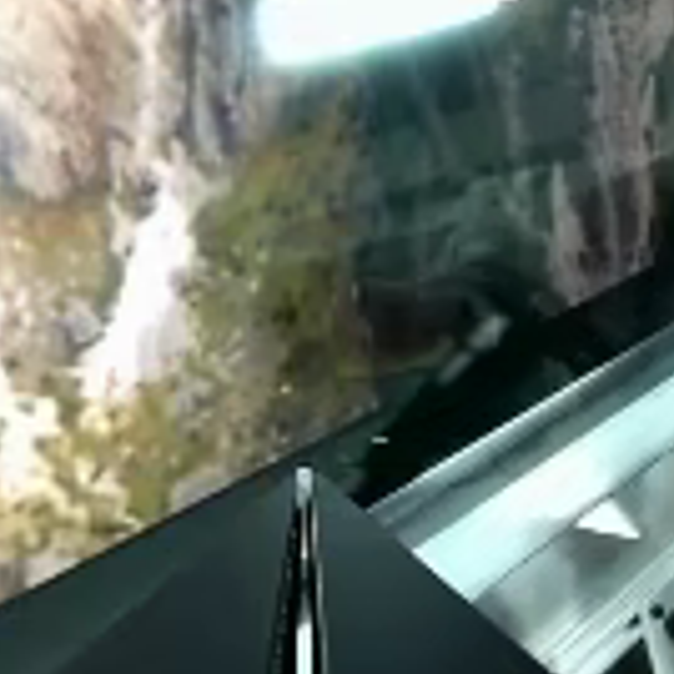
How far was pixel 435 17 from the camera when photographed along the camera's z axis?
650 millimetres

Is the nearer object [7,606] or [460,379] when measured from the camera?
[7,606]

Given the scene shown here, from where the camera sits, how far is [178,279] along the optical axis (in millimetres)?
515

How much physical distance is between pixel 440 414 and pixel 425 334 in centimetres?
4.3

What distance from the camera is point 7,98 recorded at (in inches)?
18.23

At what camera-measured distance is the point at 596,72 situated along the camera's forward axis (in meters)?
0.76

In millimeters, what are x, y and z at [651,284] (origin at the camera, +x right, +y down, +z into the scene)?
(202, -34, 783)

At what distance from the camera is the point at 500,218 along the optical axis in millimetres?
677

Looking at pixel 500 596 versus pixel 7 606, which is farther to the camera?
pixel 500 596

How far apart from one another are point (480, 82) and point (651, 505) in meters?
0.28

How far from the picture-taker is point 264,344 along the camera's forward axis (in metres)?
0.55

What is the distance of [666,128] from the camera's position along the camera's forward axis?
81.1cm

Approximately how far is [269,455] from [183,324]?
0.07 m

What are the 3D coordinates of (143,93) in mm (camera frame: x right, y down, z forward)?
(-82, -103, 510)

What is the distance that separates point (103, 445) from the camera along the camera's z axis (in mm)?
482

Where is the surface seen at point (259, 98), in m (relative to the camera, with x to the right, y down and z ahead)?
(-0.036, -0.110, 0.556)

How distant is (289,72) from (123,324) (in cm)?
15.7

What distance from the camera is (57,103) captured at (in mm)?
479

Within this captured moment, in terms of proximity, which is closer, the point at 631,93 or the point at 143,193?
the point at 143,193

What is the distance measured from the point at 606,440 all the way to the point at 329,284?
22.9 cm

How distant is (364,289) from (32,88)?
0.645ft
